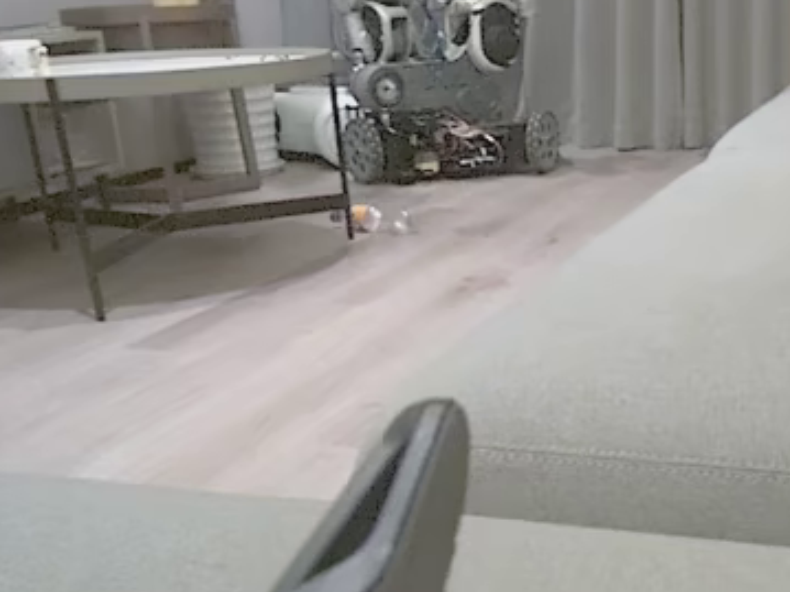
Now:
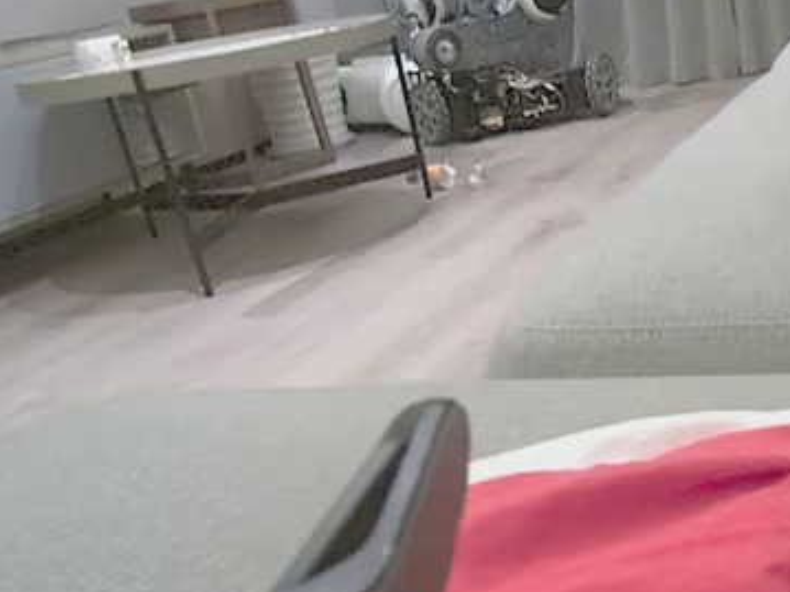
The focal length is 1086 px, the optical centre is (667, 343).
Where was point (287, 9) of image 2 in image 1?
[228, 29]
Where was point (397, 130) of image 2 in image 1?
[327, 163]
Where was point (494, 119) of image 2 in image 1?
[428, 164]
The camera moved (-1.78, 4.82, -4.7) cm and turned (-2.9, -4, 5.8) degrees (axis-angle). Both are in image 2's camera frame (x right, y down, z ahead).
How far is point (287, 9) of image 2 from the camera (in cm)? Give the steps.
Match in image 1: (228, 29)
Lens distortion: small
Corrected for the turn = (228, 29) rotated by (2.9, 4, -5.8) degrees = (277, 20)
Parallax in y = 20 - 9 = 11 px
Pixels from centre = 20 - 343 = -323 px
Depth = (focal length * move down - pixels from centre * move ahead) / parallax = (1086 * 4.82 - (-323) * (-4.7)) / 11 = (5234.52 - 1518.1) / 11 = 3716.42 / 11 = 337.9 cm
